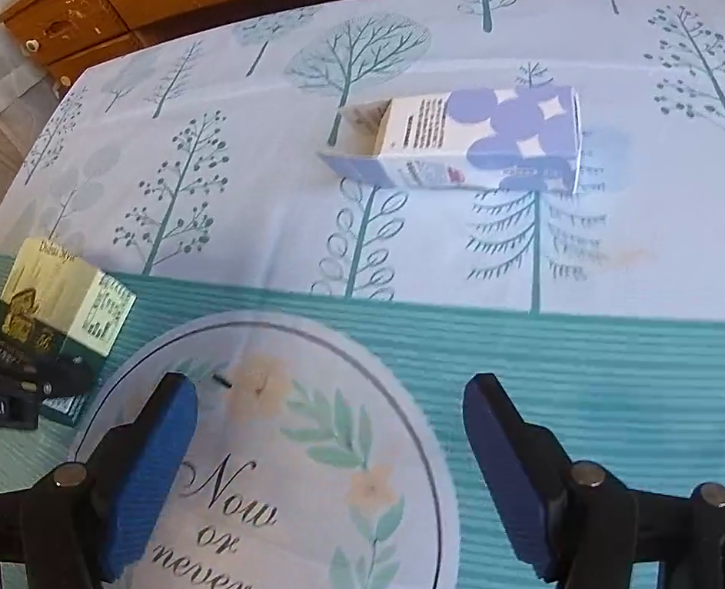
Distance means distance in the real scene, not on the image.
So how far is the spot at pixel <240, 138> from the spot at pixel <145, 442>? I get 0.229 m.
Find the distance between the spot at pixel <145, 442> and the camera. 0.087 m from the camera.
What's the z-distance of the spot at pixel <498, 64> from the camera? It's about 0.237 m away.
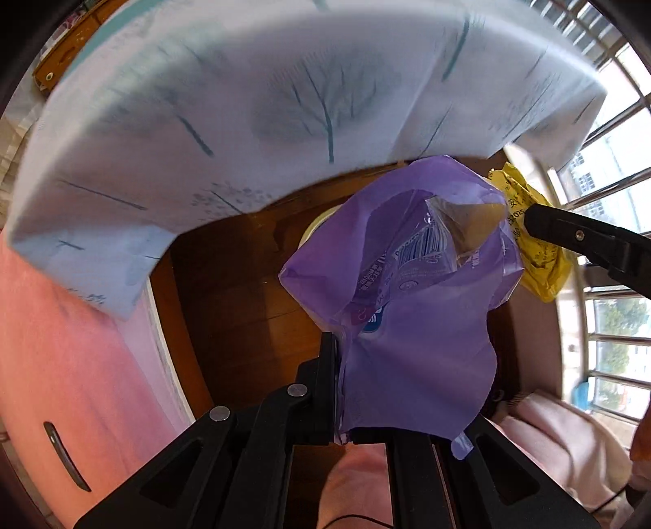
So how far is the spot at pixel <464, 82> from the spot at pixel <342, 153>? I get 0.120 m.
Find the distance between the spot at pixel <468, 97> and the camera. 0.141 m from the camera.
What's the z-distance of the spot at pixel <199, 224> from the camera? It's about 0.227 m away.
